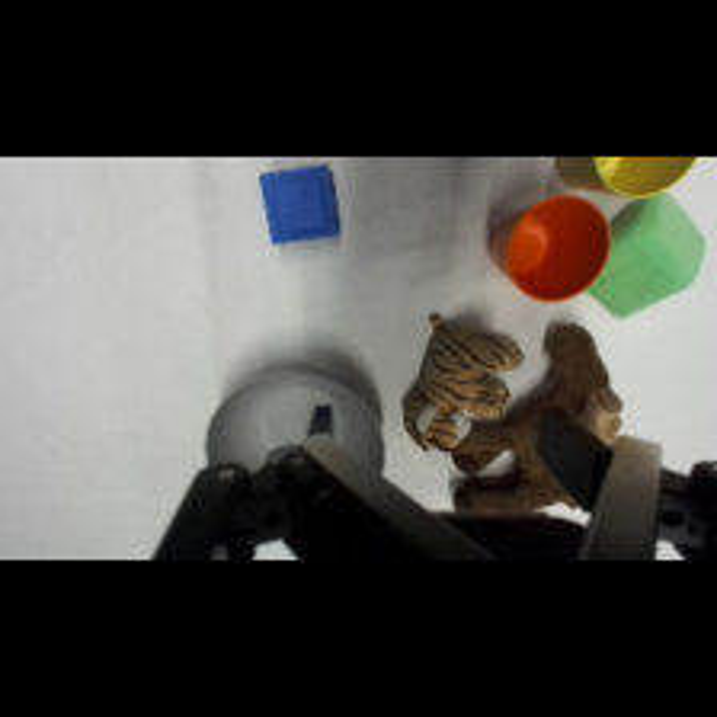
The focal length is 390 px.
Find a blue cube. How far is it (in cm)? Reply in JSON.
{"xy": [299, 203], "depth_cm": 31.8}
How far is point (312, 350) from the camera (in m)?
0.409
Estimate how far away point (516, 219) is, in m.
0.316
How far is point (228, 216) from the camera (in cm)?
36.6
